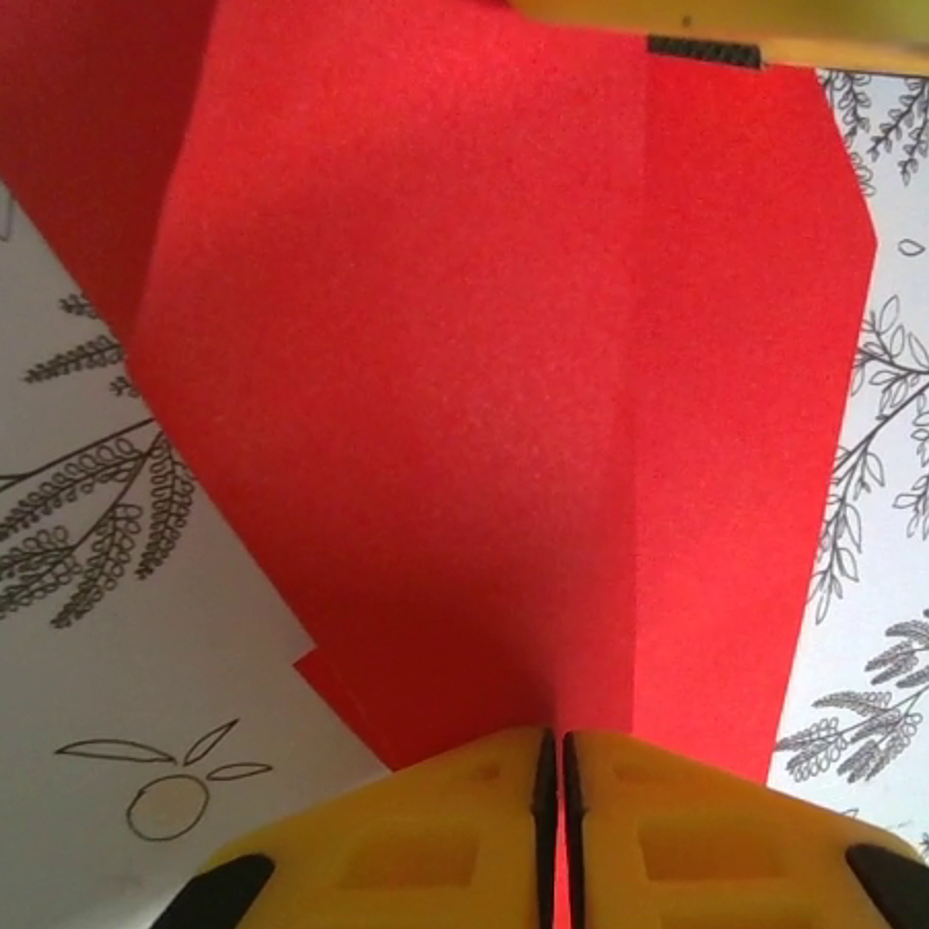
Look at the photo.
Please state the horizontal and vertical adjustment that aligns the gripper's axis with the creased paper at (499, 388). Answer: Shift 0.7 cm to the left and 3.9 cm up.
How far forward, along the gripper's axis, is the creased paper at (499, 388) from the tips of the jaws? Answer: 2.1 cm or so.
